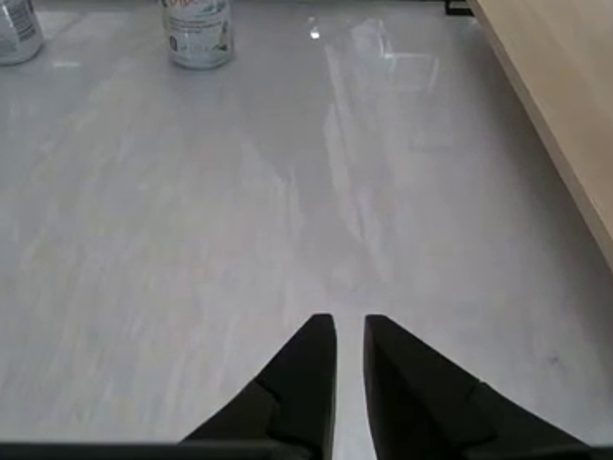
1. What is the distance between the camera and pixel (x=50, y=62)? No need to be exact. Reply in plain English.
Relative to the camera, pixel (x=50, y=62) sits at a depth of 45 cm.
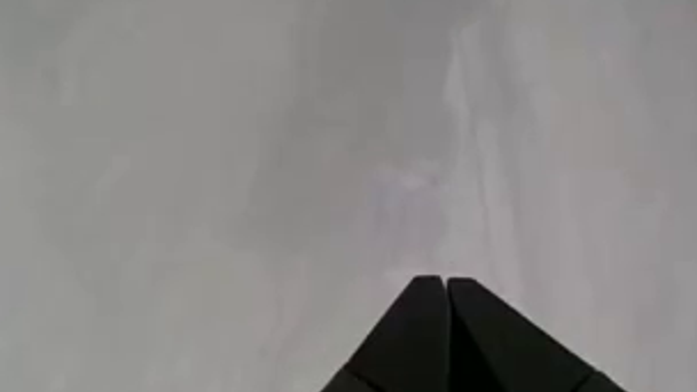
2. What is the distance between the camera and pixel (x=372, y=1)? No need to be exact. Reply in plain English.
Relative to the camera, pixel (x=372, y=1) sits at a depth of 35 cm.
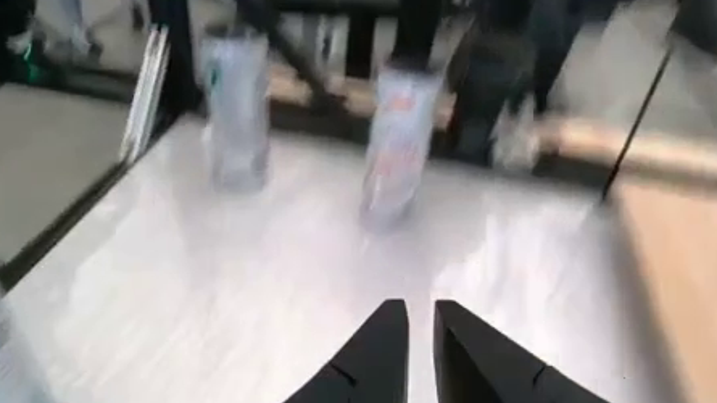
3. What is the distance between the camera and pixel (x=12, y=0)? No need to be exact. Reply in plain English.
Relative to the camera, pixel (x=12, y=0) sits at a depth of 66 cm.
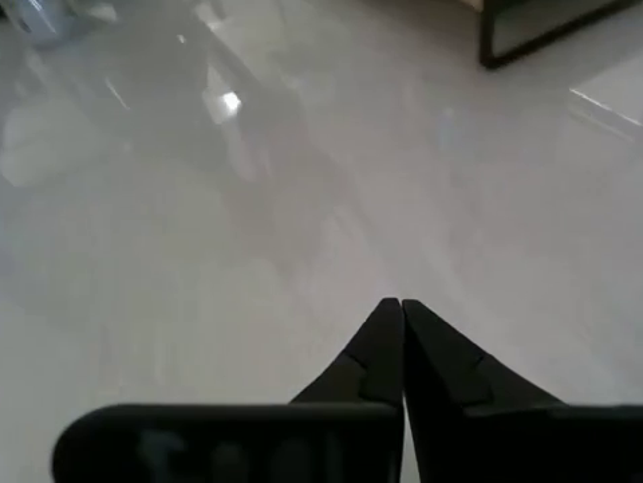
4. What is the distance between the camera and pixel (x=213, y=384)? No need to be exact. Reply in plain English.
Relative to the camera, pixel (x=213, y=384) sits at a depth of 16 cm.
